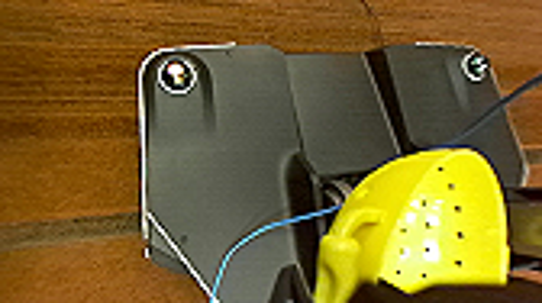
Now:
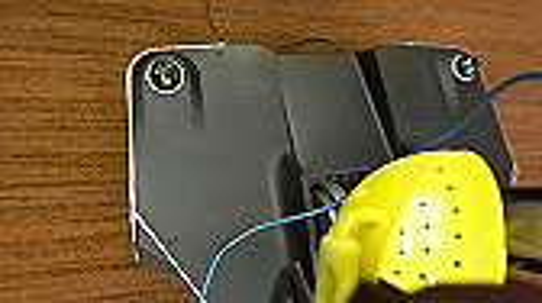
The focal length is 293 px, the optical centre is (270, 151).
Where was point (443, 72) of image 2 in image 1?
[453, 72]
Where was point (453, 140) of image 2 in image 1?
[463, 140]
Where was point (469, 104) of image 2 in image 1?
[480, 104]
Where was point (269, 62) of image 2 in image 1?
[279, 63]
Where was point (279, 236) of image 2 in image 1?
[288, 236]
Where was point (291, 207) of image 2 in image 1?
[301, 207]
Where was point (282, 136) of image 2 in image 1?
[292, 136]
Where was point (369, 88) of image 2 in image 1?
[378, 88]
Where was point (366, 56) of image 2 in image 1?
[375, 56]
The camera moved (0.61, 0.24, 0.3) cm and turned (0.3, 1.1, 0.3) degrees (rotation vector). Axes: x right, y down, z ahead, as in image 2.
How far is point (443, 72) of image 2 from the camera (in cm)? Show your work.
Same point in image 1: (453, 72)
Lens distortion: small
Without the rotation = (453, 72) rotated by (-0.3, -1.1, -0.3) degrees = (445, 74)
Shift in x = 445 - 443 = 2 px, too small to triangulate
Depth by eye ~ 54.8 cm
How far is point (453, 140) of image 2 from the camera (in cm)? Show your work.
Same point in image 1: (463, 140)
Lens distortion: small
Without the rotation = (463, 140) rotated by (-0.3, -1.1, -0.3) degrees = (455, 141)
Shift in x = 455 - 453 = 2 px, too small to triangulate
Depth by eye ~ 51.8 cm
